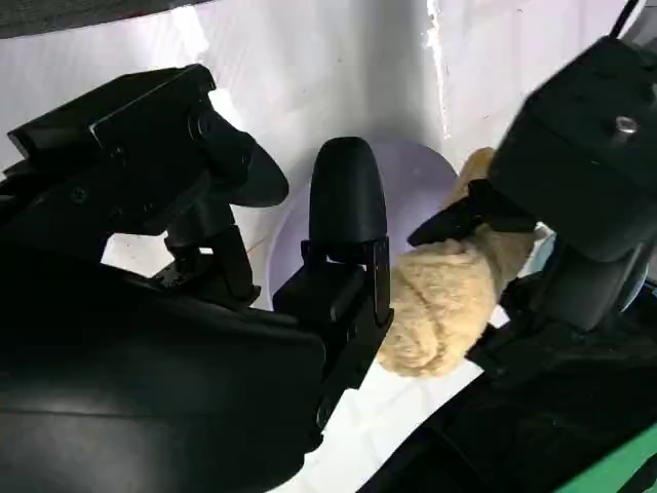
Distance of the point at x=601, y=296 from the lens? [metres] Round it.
0.15 metres
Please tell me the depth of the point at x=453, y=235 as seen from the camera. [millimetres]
190 millimetres
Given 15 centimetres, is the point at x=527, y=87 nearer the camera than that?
no
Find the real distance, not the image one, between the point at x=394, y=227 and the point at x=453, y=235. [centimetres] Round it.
15 centimetres
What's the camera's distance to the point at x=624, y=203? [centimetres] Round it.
11 centimetres
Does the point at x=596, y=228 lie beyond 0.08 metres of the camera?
yes
